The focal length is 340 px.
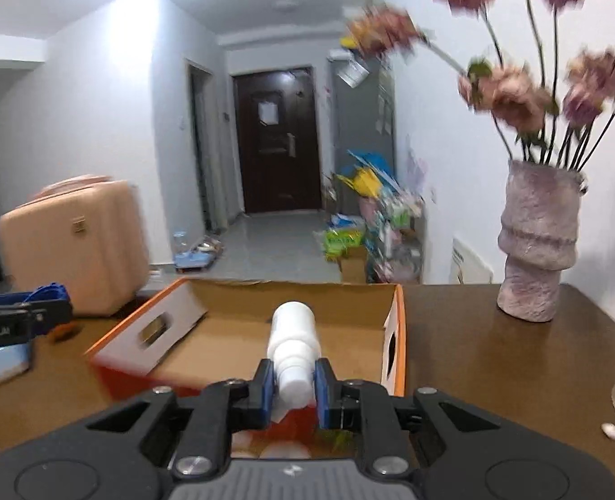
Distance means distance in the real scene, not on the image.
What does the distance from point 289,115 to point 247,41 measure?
1.262 meters

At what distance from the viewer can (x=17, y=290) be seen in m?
0.504

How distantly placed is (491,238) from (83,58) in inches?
135.90

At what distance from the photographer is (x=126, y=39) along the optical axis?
2.202 meters

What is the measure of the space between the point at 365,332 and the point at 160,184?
2642 mm

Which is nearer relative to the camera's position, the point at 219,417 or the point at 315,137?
the point at 219,417

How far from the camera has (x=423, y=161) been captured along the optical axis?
6.304 feet

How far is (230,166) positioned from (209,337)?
441.5 centimetres

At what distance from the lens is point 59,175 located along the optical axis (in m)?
2.589

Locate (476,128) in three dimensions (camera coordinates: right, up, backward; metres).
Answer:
(0.648, 0.481, -1.115)

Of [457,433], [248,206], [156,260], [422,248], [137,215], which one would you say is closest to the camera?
[457,433]

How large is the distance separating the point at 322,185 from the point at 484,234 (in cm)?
377.9

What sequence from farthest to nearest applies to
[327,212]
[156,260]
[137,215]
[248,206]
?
1. [248,206]
2. [327,212]
3. [156,260]
4. [137,215]

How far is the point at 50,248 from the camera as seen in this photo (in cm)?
47.7

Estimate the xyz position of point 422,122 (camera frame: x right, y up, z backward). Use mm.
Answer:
(703, 794, -1879)

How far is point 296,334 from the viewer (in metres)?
0.154

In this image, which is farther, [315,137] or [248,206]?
[248,206]

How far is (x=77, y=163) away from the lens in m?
2.553

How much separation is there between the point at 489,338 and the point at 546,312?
121mm

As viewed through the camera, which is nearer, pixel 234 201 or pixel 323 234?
pixel 323 234

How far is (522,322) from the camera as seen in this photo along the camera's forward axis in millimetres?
438

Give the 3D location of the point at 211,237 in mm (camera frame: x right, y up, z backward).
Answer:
(-1074, 155, -3664)

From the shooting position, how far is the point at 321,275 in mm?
2606
